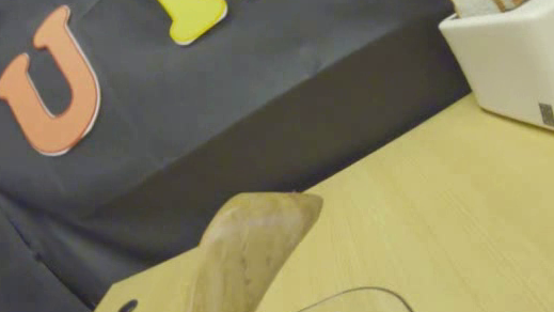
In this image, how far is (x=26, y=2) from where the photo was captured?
0.580 m

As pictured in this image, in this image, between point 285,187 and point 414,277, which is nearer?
point 414,277

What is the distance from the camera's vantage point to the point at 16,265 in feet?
2.361

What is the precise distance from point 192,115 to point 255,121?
0.112 metres

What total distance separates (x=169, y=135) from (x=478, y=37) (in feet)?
1.768

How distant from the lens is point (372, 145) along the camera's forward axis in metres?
0.609

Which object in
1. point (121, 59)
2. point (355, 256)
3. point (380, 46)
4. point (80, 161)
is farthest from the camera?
point (80, 161)

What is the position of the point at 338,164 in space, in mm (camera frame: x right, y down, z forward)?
(112, 13, 629)

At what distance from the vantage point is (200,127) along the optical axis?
0.612 m

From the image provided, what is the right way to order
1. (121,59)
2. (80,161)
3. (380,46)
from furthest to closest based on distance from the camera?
(80,161)
(121,59)
(380,46)

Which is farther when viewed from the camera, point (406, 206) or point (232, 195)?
point (232, 195)

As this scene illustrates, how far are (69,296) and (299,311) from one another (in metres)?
0.812

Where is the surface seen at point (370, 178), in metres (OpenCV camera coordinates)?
(0.147, 0.036, 0.535)

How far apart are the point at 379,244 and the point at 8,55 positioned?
87.7 centimetres

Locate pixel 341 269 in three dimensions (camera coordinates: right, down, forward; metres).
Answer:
(0.077, 0.141, 0.376)

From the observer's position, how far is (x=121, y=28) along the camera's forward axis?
1.875 ft

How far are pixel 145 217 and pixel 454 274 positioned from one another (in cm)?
63.2

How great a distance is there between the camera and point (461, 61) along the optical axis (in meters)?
0.446

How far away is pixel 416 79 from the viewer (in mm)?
543

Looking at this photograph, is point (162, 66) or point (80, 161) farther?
point (80, 161)

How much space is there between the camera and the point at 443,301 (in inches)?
10.05

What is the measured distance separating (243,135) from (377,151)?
0.778 ft

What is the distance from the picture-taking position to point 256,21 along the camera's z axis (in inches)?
20.85
